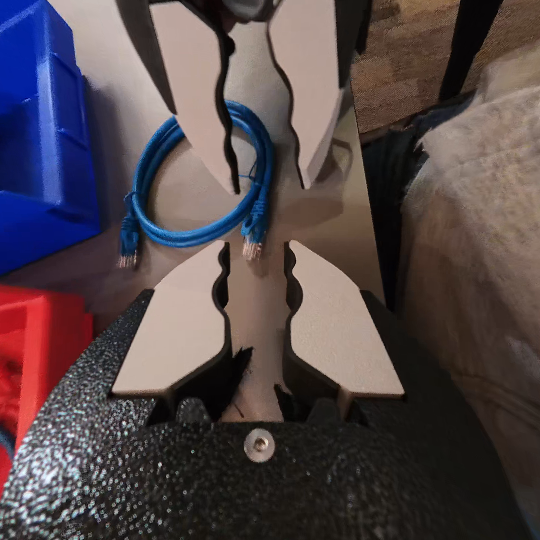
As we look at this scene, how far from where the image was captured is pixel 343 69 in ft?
0.374

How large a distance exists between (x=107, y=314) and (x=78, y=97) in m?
0.178

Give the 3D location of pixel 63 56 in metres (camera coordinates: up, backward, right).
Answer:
(0.178, -0.203, -0.172)

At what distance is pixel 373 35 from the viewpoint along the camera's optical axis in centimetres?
100.4

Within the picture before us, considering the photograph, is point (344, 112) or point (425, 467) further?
point (344, 112)

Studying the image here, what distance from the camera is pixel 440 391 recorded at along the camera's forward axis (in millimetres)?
66

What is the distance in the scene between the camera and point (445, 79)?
45.1 centimetres

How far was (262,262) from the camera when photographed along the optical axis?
0.578 ft

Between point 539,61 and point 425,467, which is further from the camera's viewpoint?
point 539,61

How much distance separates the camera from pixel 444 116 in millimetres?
276

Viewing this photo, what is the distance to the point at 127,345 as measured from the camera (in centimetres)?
7.1

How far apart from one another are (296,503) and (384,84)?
123.2 cm

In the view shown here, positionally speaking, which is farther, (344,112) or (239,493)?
(344,112)

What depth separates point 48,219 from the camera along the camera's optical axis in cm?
16.4

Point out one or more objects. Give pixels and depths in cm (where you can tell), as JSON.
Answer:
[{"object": "table", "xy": [316, 221], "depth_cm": 17.4}, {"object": "coiled blue cord", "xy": [201, 231]}]

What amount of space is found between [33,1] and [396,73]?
1.116m

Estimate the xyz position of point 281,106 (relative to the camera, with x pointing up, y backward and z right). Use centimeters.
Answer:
(12.5, -19.6, 0.7)

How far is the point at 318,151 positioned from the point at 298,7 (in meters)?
0.058
